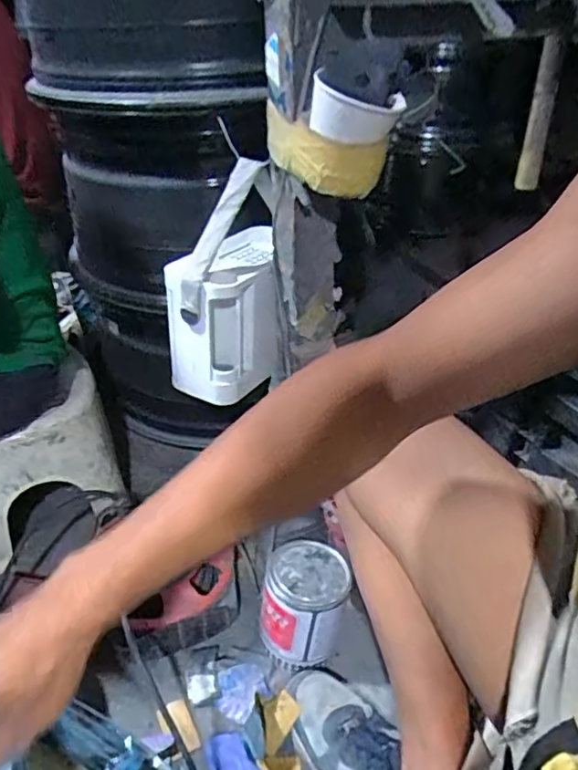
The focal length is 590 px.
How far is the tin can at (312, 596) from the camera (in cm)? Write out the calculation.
Edge pixels: (305, 539), (305, 668)
True size ≈ 16.4 cm
Size in pixels = 668 - 539 = 129 px
Distance = focal length × true size / size in pixels = 590 × 16.4 / 129 = 75.0 cm
